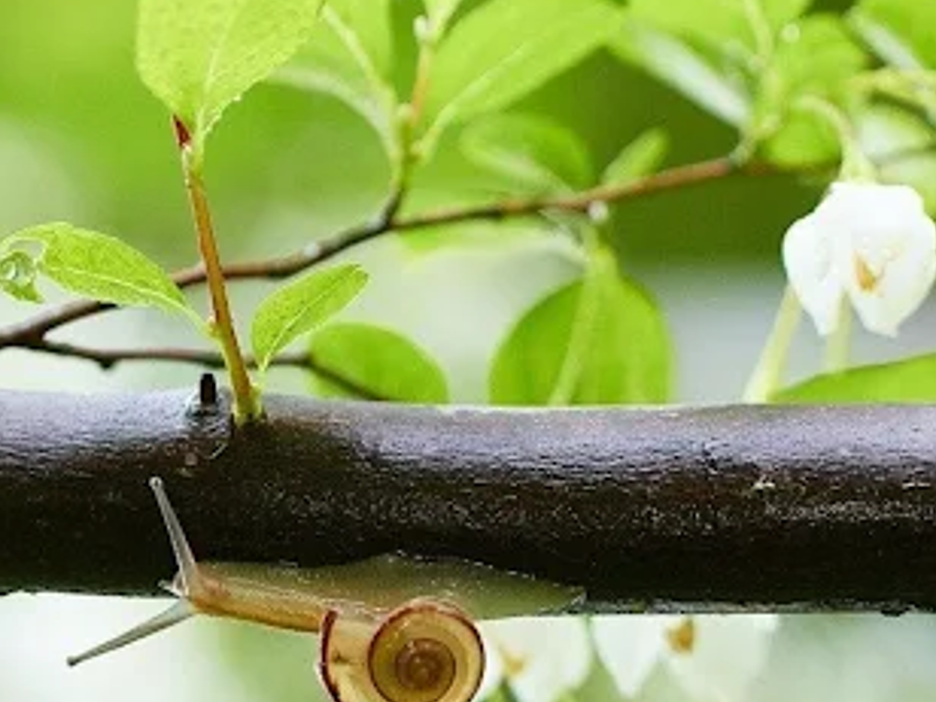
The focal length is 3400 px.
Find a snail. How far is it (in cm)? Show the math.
Pixel: (363, 624)
Edges: (71, 660), (575, 600)
Size in pixels = sqrt((575 - 71)^2 + (660 - 600)^2) = 508 px
Physical size ≈ 4.6 cm
Depth = focal length * physical size / size in pixels = 3400 * 4.6 / 508 = 30.8 cm
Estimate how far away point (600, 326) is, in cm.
38.3
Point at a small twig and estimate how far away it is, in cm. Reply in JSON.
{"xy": [332, 247], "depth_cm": 36.9}
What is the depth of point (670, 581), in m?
0.33
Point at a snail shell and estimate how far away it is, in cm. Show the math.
Pixel: (402, 667)
Edges: (317, 664), (484, 667)
Size in pixels = sqrt((484 - 317)^2 + (667 - 664)^2) = 167 px
Physical size ≈ 1.5 cm
Depth = focal length * physical size / size in pixels = 3400 * 1.5 / 167 = 30.5 cm
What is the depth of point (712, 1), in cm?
38.1
